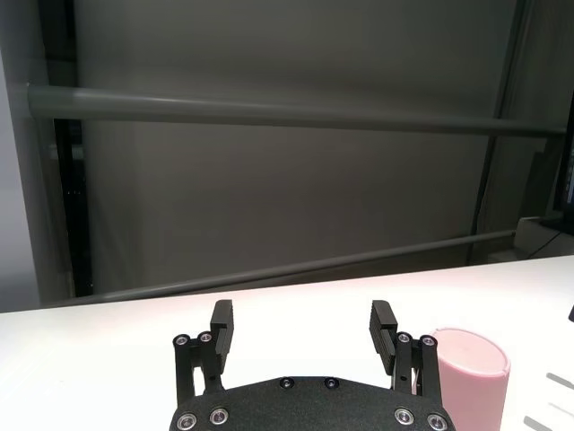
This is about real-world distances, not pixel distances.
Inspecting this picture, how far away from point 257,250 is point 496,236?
0.804 meters

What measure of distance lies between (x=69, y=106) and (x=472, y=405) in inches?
22.87

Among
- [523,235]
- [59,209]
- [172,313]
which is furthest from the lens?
[523,235]

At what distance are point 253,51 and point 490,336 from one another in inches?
29.28

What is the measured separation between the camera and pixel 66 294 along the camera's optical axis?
0.710m

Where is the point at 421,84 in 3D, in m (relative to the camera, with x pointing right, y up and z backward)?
(0.424, 0.399, -1.074)

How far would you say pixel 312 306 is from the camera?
43.3 centimetres

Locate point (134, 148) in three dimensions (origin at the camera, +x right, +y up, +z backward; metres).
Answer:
(-0.326, 0.144, -0.761)

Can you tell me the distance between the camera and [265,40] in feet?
2.725

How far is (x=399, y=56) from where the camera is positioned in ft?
3.311

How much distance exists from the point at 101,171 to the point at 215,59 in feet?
1.166

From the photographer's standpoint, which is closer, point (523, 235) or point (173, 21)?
point (173, 21)

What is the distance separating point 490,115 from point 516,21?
30.3cm

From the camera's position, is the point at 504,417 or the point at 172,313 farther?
the point at 172,313

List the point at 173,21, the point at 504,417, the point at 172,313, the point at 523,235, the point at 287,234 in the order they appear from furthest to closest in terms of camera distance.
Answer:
the point at 523,235 → the point at 287,234 → the point at 173,21 → the point at 172,313 → the point at 504,417

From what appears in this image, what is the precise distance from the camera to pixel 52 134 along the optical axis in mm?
672

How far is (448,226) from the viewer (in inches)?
51.30

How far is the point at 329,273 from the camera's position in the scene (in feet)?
3.417

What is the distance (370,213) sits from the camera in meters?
1.115

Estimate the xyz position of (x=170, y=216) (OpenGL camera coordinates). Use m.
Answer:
(-0.269, -0.004, -0.835)

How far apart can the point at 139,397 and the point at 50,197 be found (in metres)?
0.451

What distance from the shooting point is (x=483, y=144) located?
1.258m

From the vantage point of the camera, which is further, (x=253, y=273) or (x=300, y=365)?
(x=253, y=273)
